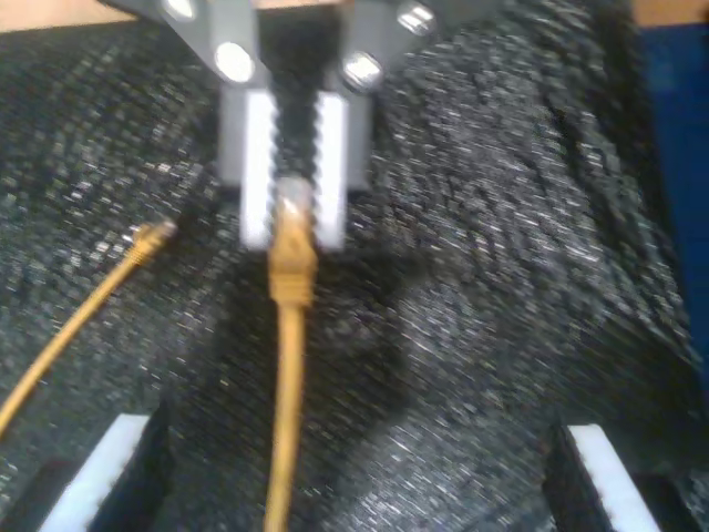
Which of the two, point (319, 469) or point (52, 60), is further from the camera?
point (52, 60)

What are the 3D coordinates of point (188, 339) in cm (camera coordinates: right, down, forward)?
(-11.9, 5.2, 46.4)

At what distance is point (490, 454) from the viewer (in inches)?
18.03

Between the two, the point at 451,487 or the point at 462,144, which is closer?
the point at 451,487

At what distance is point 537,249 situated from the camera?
0.485 m

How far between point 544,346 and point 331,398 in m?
0.153

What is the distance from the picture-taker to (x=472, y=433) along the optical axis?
0.461 m

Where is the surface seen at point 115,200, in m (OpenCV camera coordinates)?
(-0.174, -0.045, 0.477)

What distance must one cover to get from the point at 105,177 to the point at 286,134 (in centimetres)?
13.0

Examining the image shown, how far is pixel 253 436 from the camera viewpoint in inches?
17.87

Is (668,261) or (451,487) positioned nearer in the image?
(451,487)

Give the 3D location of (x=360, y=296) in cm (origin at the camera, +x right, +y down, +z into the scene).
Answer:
(-0.2, 2.3, 47.5)

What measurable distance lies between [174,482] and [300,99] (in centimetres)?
27.8

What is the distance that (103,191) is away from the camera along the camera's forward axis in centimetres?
47.7

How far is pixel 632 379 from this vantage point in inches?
18.59

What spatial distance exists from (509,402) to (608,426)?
0.227 ft

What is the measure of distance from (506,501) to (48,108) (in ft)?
1.375

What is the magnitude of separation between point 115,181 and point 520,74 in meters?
0.302

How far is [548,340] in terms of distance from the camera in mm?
475

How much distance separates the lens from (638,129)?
0.501m

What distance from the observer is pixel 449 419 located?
463 mm
